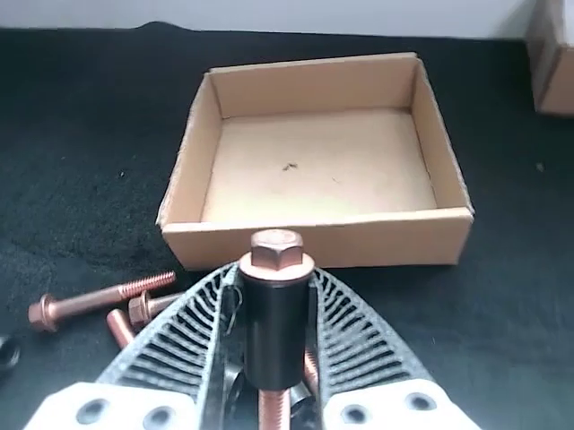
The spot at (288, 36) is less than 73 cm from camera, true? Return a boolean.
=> True
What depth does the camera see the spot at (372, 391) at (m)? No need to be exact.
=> 0.08 m
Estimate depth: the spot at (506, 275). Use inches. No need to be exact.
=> 9 in
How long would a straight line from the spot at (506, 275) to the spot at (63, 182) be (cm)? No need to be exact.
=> 31 cm
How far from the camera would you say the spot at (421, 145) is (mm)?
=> 287 mm
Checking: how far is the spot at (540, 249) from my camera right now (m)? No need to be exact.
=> 0.23 m
